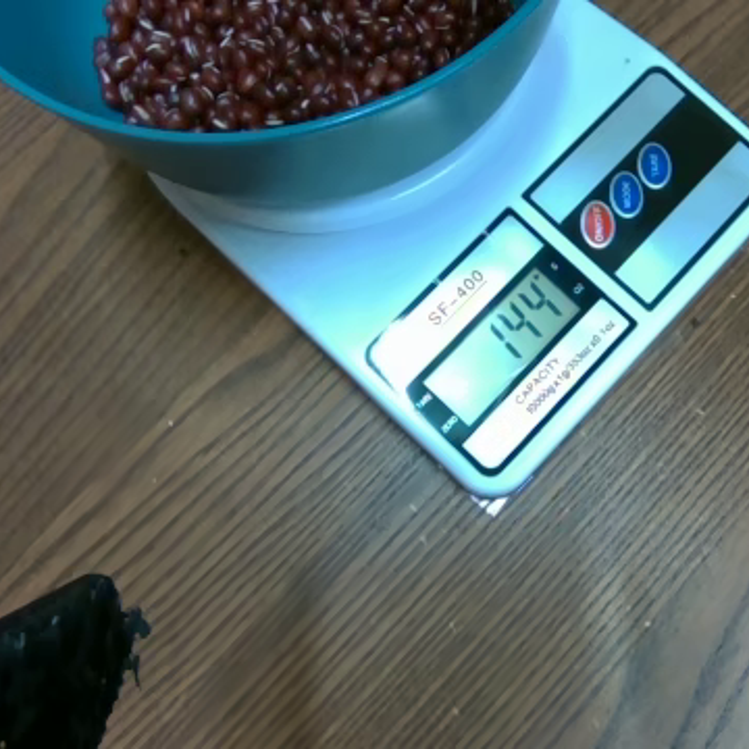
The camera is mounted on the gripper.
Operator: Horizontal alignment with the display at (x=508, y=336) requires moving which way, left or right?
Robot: right
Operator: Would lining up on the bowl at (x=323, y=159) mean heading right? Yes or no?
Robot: no
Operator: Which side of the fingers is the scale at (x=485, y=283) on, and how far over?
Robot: right: 9 millimeters
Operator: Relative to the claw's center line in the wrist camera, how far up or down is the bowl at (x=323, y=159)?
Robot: up: 49 millimeters
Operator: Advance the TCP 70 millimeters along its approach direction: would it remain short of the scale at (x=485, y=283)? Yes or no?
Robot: yes
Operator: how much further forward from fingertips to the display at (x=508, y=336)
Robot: about 125 millimeters
